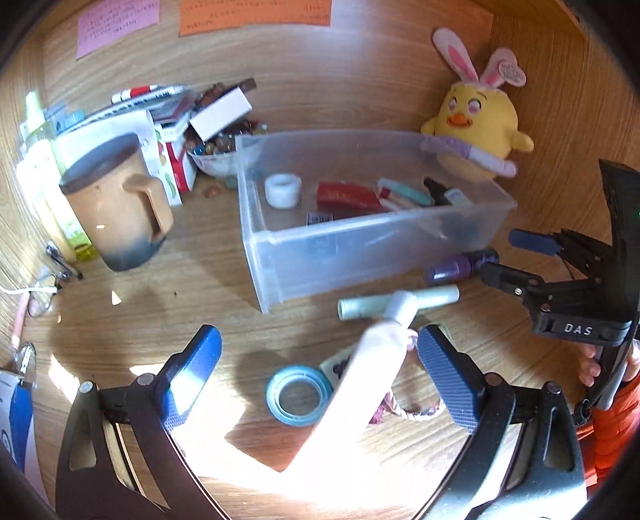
Q1. If the robot picked up the white tape roll seen at column 283, row 188, which horizontal direction would it need to carry it to reach the yellow chick plush seen at column 476, row 113?
A1. Right

Q2. If the robot picked up the white tape roll seen at column 283, row 188, which way would it have to carry it in the image to reach the purple bottle seen at column 456, row 268, down or up?
A2. Down

Q3. to bring the tan mug seen at column 121, row 206 to the yellow chick plush seen at column 476, row 113, closer to camera or farther from camera?
A3. Farther

Q4. Which way along the image's horizontal axis does the purple bottle seen at column 456, row 268 need to go to meet the white tape roll seen at column 283, row 188? Reply with left or right.
A4. Left

Q5. Image-space vertical direction of the tan mug seen at column 121, row 206 relative to the yellow chick plush seen at column 476, row 113: up or down?
A5. Down

